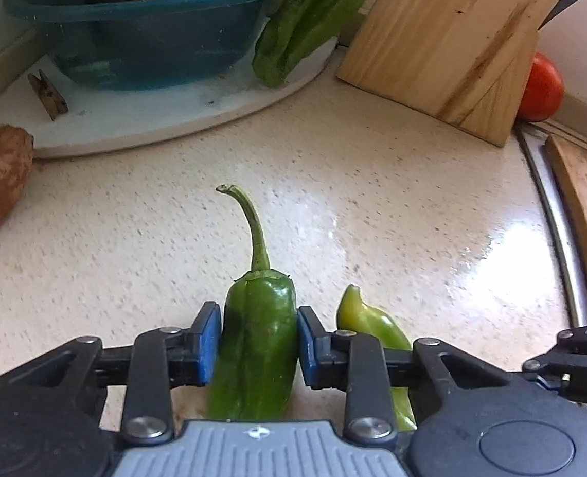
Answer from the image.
Depth to the point at (307,172), please. Measure in m.
approximately 0.235 metres
Depth to the clothespin located at (49,99), please. Measure in m.
approximately 0.206 metres
Depth to the point at (116,366), please. Measure in m.
approximately 0.085 metres
Depth to the dark green pepper located at (258,331), please. Measure in m.
approximately 0.126 metres
Depth to the tomato located at (540,89), please. Measure in m.
approximately 0.280 metres
